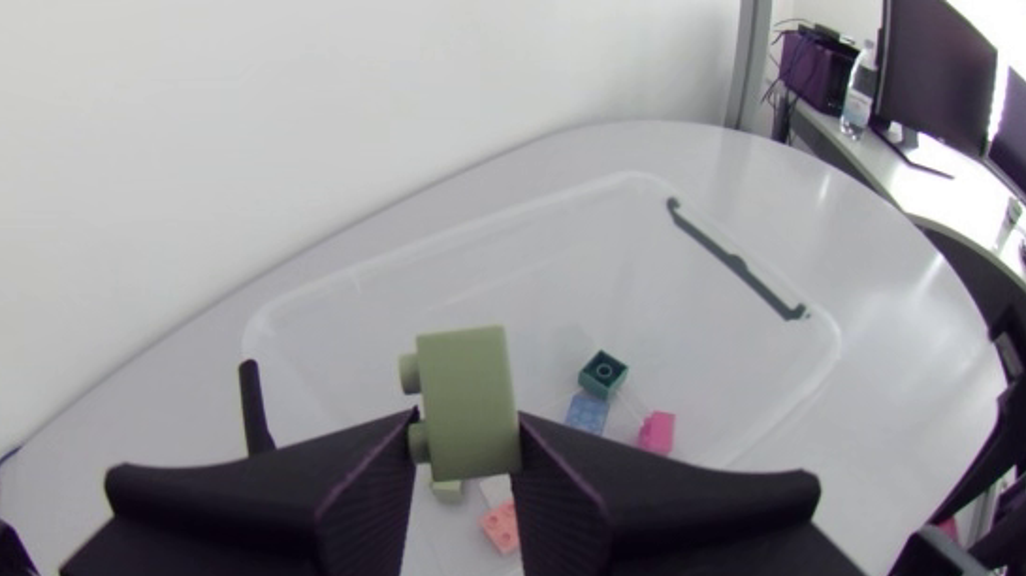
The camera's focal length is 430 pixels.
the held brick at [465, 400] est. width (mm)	20
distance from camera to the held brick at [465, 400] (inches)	4
